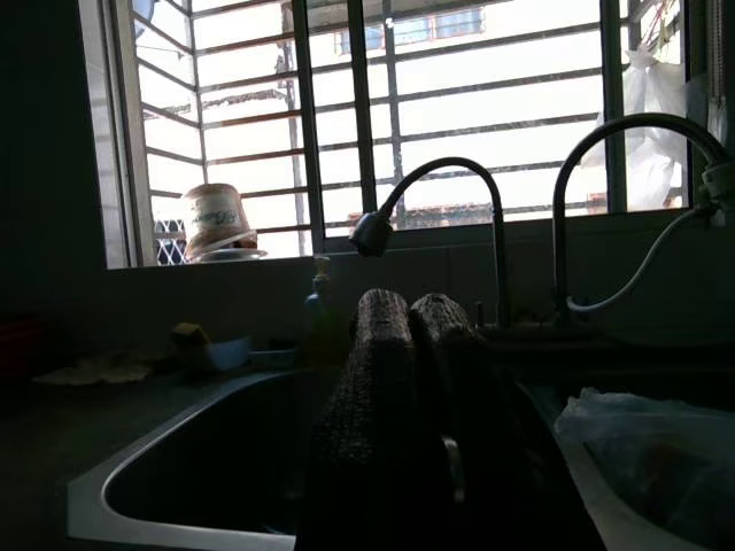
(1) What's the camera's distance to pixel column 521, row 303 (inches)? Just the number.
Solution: 30.4
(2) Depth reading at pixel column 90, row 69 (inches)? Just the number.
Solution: 36.9
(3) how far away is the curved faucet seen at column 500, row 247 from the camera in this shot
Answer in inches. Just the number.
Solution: 26.4
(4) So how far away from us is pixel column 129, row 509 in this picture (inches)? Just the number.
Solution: 17.5
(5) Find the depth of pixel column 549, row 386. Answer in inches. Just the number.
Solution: 24.7
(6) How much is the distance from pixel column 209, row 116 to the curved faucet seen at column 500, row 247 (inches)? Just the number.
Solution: 37.4
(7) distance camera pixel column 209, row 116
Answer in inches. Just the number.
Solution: 50.2
